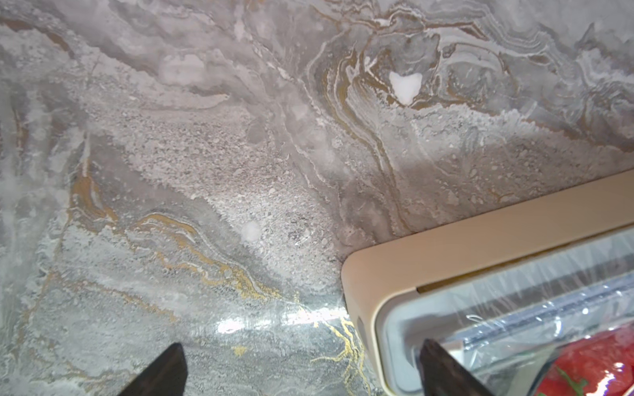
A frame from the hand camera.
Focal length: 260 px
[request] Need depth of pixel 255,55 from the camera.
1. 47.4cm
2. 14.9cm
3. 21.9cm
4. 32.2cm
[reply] 2
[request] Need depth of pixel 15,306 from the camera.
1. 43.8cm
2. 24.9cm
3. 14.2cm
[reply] 3
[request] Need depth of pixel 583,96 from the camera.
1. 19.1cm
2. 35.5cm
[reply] 1
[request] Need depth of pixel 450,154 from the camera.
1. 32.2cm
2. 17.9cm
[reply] 2
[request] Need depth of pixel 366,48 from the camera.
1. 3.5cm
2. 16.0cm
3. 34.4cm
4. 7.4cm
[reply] 2
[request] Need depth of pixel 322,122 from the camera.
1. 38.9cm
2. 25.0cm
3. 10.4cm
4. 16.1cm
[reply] 4
